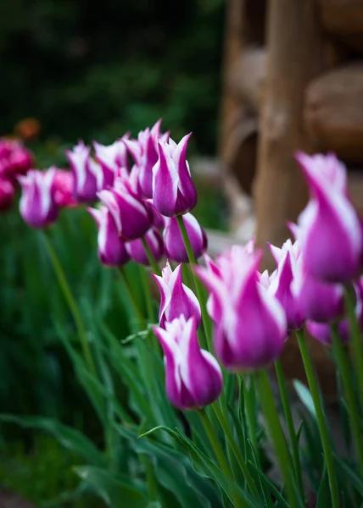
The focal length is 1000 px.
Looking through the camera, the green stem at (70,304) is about 109.8 cm away.
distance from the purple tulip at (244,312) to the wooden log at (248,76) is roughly 188.0 cm
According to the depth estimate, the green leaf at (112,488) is 99.2 cm from the camera.
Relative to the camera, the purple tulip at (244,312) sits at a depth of 65.2 cm.
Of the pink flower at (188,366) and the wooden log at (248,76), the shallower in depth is the pink flower.
